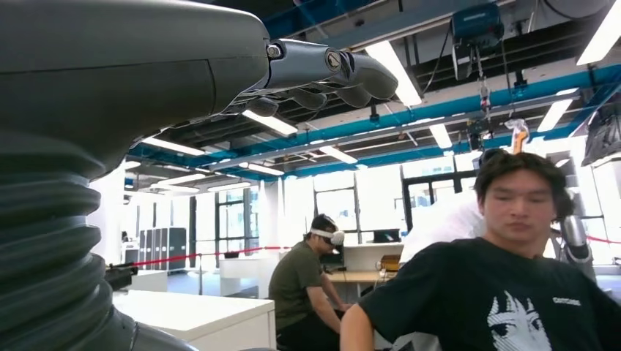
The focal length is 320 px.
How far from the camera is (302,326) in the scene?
6.101 feet

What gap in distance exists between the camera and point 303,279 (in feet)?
6.204

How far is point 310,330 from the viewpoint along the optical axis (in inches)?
73.06

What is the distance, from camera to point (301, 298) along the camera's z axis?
6.195 ft

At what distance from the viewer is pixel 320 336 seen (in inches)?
72.81
